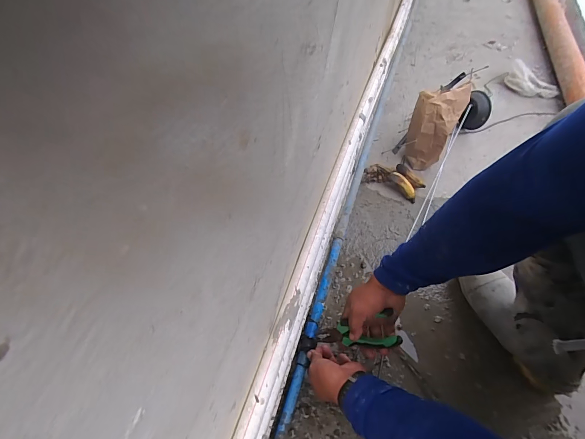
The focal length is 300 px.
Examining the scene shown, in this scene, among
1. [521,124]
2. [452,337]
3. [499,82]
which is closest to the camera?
[452,337]

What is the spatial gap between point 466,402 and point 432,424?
0.341 metres

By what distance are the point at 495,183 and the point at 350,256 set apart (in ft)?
1.465

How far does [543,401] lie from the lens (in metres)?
0.603

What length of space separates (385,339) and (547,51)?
158.0cm

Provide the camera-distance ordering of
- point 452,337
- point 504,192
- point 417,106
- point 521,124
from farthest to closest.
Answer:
point 521,124
point 417,106
point 452,337
point 504,192

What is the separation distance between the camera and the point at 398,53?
3.312 feet

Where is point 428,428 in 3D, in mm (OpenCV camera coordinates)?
(150, 230, 334)

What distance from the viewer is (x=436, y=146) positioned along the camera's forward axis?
2.821ft

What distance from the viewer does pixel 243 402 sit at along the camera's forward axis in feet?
1.209

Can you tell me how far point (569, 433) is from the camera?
22.08 inches

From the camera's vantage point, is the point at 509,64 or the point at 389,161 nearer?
the point at 389,161

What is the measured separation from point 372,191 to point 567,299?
0.508 m

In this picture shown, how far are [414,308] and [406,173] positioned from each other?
0.399 metres

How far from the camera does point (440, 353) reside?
646mm

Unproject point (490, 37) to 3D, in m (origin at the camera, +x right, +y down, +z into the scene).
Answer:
(0.959, -0.878, 1.463)

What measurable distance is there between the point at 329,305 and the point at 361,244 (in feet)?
0.612

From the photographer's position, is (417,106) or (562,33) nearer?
(417,106)

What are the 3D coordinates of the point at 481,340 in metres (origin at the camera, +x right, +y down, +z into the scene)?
(0.418, 0.267, 0.669)

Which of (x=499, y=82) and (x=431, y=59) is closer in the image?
(x=499, y=82)

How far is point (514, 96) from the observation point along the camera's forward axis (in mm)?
1161

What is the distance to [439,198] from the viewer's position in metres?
0.878

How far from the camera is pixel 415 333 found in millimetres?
673
